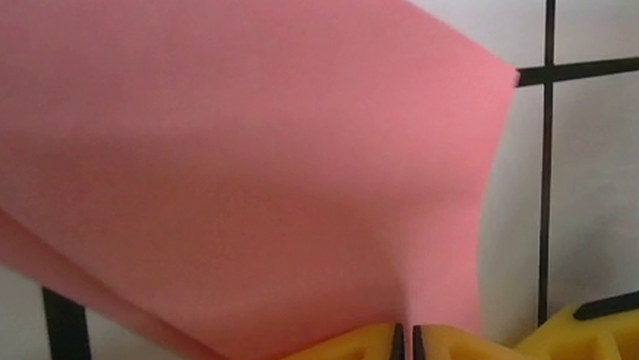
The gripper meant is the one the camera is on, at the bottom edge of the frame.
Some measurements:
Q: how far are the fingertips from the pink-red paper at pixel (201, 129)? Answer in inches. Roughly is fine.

approx. 2 in

